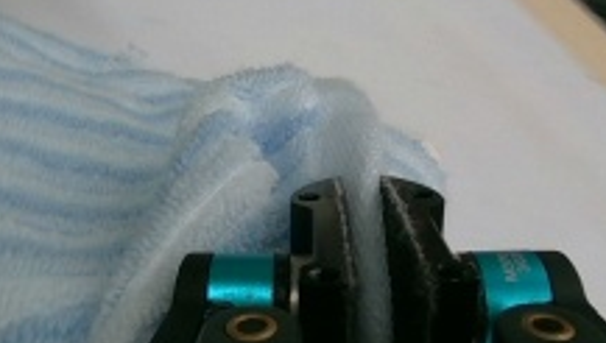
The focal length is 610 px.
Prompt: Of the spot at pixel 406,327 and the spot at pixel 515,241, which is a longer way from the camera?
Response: spot at pixel 515,241

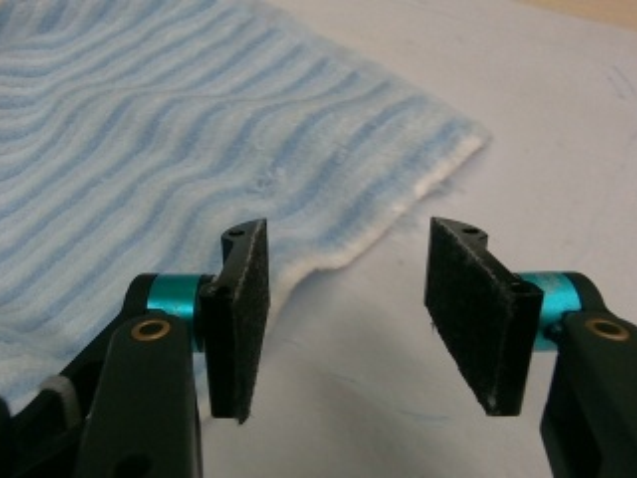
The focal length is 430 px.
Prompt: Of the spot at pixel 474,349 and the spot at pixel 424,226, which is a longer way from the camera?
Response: spot at pixel 424,226

